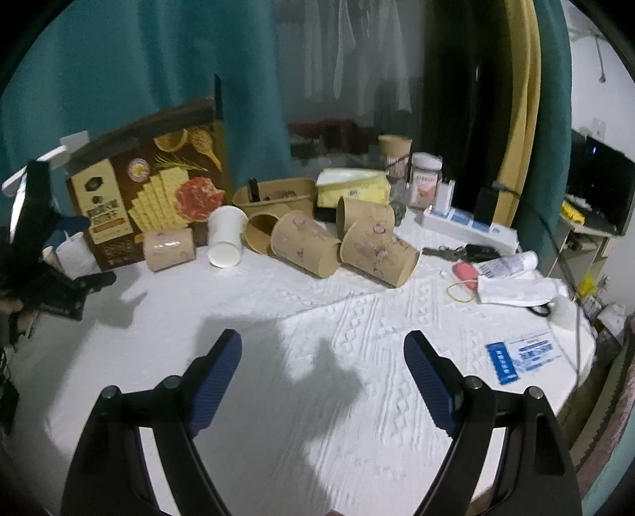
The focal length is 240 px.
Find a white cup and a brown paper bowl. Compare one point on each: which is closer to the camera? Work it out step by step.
White cup: at (228, 221), depth ≈ 36.4 cm
Brown paper bowl: at (298, 239), depth ≈ 31.7 cm
Compare the depths: 31.7 < 36.4
Closer: brown paper bowl
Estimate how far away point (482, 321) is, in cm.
24.9
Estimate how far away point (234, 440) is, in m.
0.165
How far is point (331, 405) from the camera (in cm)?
19.5
